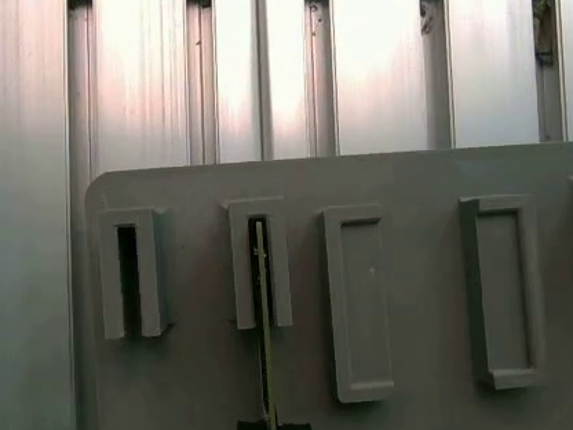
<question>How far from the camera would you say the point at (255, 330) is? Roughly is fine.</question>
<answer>17 centimeters</answer>
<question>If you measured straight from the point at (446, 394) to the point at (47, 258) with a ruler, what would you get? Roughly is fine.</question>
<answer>14 centimeters</answer>
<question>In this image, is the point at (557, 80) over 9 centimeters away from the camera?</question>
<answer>yes</answer>
